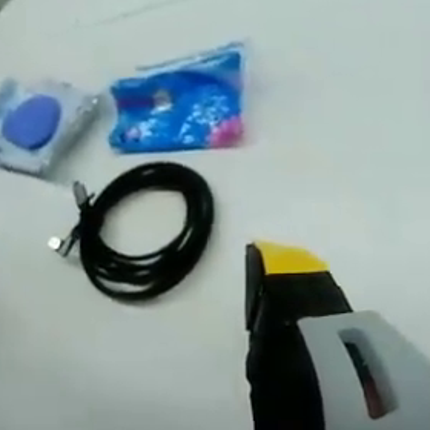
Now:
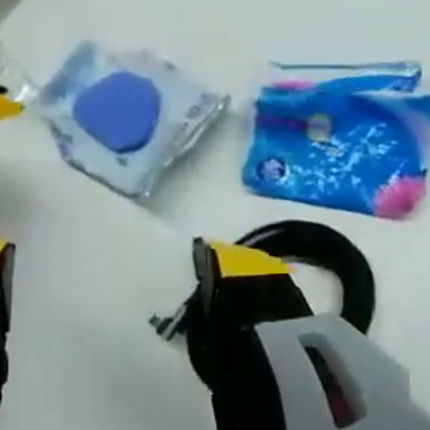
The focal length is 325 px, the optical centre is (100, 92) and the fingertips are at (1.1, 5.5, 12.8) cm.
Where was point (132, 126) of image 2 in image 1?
[41, 129]
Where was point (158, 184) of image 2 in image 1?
[55, 162]
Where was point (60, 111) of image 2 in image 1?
out of view
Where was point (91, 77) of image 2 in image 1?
[14, 104]
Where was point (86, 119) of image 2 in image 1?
[10, 132]
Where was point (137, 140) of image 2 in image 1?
[43, 137]
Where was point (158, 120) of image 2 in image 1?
[59, 122]
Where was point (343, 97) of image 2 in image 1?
[175, 74]
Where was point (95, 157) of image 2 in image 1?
[17, 156]
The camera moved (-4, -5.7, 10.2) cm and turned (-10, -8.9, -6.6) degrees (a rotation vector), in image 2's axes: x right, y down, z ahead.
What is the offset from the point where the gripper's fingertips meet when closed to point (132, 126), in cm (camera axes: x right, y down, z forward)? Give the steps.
Same point in image 1: (41, 129)
Lens distortion: small
Without the rotation = (41, 129) rotated by (10, 8.9, 6.6) degrees = (92, 68)
Shift in y = 68 − 126 = -58 px
Pixels from centre = 68 − 92 = -24 px
Depth = (focal length × move down − pixels from centre × move ahead) ÷ shift = (325 × (-5.7) − (-24) × 10.2) ÷ (-58) = (-1852.5 − (-244.8)) ÷ (-58) = -1607.7 ÷ (-58) = 27.7 cm
Right of the camera = (x − centre x) × depth ÷ focal length = (132 − 100) × 27.7 ÷ 325 = 2.7 cm
Down from the camera = (y − centre y) × depth ÷ focal length = (126 − 92) × 27.7 ÷ 325 = 2.9 cm
From the fingertips = (right, down, depth) − fingertips = (2.7, 2.9, 27.7) − (1.1, 5.5, 12.8) = (1.6, -2.6, 14.9) cm
Would the fingertips close on that exact spot? no
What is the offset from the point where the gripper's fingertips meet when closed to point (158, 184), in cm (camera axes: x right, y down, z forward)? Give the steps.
Same point in image 1: (55, 162)
Lens distortion: small
Without the rotation = (55, 162) rotated by (10, 8.9, 6.6) degrees = (102, 101)
Shift in y = 101 − 184 = -83 px
Pixels from centre = 101 − 92 = 9 px
Depth = (focal length × move down − pixels from centre × move ahead) ÷ shift = (325 × (-5.7) − 9 × 10.2) ÷ (-83) = (-1852.5 − 91.8) ÷ (-83) = -1944.3 ÷ (-83) = 23.4 cm
Right of the camera ≈ 4.3 cm
Down from the camera ≈ 6.9 cm
From the fingertips = (right, down, depth) − fingertips = (4.3, 6.9, 23.4) − (1.1, 5.5, 12.8) = (3.2, 1.4, 10.6) cm
Would the fingertips close on that exact spot? no
